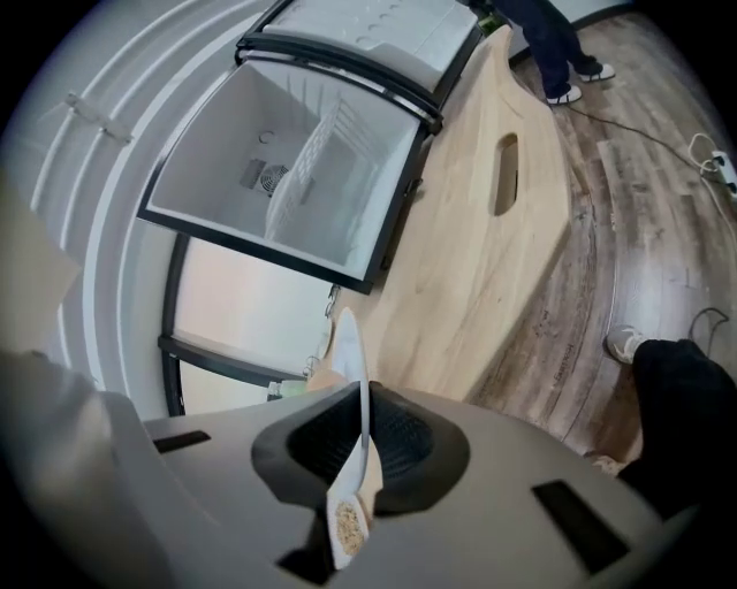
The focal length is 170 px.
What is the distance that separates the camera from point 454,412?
0.067 metres

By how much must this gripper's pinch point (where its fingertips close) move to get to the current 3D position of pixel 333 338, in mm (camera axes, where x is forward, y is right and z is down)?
(442, -106, 84)

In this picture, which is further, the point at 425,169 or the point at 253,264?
the point at 253,264

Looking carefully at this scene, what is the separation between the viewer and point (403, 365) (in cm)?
19.9

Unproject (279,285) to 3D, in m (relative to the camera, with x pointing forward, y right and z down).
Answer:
(0.974, -0.532, -0.063)

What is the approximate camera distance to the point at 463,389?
118 mm

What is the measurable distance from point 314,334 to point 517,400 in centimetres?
110.5

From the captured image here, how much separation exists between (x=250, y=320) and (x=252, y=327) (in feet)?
0.152

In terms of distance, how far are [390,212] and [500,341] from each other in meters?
0.263

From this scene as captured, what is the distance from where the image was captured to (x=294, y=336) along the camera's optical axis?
104.6 centimetres

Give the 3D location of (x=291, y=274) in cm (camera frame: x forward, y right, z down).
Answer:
(98.6, -45.6, -13.2)

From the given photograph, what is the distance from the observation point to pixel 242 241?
0.726 feet

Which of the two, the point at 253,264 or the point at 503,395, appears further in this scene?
the point at 253,264

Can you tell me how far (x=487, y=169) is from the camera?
0.492 feet

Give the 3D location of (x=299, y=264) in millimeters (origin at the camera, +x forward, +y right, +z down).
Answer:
(254, -105, -50)

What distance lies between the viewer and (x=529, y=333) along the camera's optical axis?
0.091 meters

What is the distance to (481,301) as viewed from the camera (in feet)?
0.424

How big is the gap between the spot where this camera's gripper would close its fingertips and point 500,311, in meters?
0.113

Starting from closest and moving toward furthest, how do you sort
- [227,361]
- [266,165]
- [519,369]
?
[519,369], [266,165], [227,361]

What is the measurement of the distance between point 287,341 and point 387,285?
96.7 cm

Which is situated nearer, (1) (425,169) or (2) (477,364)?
(2) (477,364)

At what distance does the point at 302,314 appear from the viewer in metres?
1.039

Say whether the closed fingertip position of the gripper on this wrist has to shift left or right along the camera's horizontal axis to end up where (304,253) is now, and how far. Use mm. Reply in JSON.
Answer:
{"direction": "left", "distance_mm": 94}

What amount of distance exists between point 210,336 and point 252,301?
16.02 inches

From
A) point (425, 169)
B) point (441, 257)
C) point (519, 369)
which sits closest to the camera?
point (519, 369)

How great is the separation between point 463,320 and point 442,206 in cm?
16.6

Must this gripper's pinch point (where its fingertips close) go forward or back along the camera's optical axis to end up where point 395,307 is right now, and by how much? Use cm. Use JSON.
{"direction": "forward", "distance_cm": 15.1}
